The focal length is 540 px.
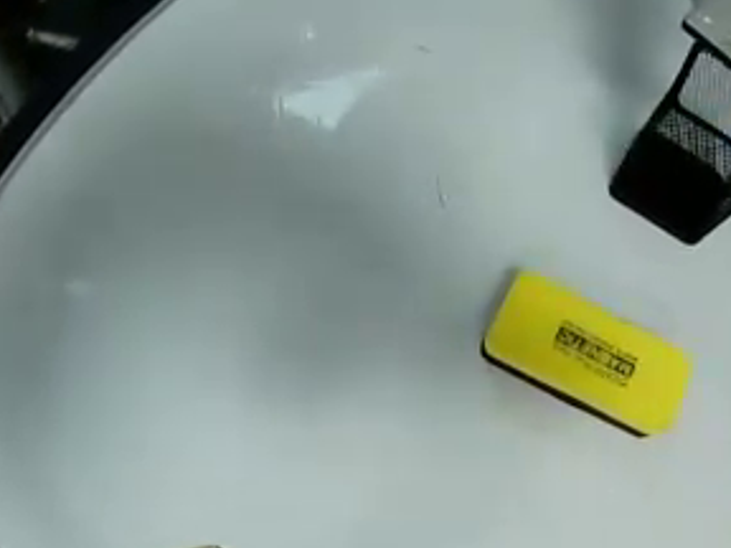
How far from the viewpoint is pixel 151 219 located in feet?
1.06

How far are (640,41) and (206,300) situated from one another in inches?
15.14

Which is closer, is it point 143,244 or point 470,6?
point 143,244

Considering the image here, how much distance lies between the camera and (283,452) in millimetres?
265

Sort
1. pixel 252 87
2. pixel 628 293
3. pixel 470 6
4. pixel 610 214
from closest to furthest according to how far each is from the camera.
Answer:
pixel 628 293 → pixel 610 214 → pixel 252 87 → pixel 470 6

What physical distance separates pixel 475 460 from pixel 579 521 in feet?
0.21

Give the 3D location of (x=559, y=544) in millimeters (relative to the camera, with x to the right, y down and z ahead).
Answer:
(93, 139, 236)

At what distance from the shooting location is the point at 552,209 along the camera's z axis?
1.028 ft

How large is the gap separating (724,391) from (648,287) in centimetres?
8.1

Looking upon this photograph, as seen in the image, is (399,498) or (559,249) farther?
(559,249)

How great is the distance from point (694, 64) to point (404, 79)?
191 millimetres

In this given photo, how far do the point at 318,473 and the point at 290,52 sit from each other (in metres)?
0.29

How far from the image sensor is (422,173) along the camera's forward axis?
0.33m

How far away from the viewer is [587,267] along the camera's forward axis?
29.7 centimetres

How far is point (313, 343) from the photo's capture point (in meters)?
0.29

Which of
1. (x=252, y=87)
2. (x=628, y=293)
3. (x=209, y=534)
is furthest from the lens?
(x=252, y=87)

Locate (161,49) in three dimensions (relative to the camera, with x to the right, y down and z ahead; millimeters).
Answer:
(-177, -178, 386)

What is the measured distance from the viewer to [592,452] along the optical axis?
0.25 m

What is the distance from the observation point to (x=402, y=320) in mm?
289

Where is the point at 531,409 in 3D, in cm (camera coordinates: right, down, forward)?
(8.6, 7.2, 26.5)

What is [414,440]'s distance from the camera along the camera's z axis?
0.26m

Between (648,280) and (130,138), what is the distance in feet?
1.19
